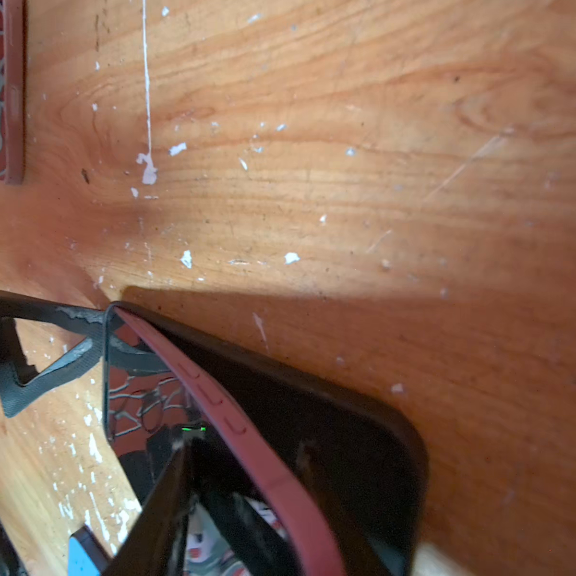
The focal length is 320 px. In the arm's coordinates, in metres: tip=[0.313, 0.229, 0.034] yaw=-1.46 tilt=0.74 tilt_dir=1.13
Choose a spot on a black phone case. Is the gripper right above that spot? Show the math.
Black phone case: pixel (343, 439)
Spot straight below the gripper: (284, 425)
Error right in the picture ≈ 0.024 m
Error up in the picture ≈ 0.008 m, ignoring height (the point only appears below the landing spot because of the viewpoint)
Picture right, in the arm's axes = (cos(yaw), sin(yaw)) = (cos(-1.46), sin(-1.46)) = (0.111, -0.994)
Picture up, in the arm's axes = (-sin(yaw), cos(yaw)) = (0.994, 0.111)
Move = error right × picture right + error up × picture up = 0.024 × (0.111, -0.994) + 0.008 × (0.994, 0.111) = (0.011, -0.023) m
Target = tip + move = (0.313, 0.229) + (0.011, -0.023) = (0.324, 0.206) m
Distance to move = √(0.011² + (-0.023)²) = 0.025 m
Lined up (within 0.02 m)? 0.025 ≥ 0.02, so no
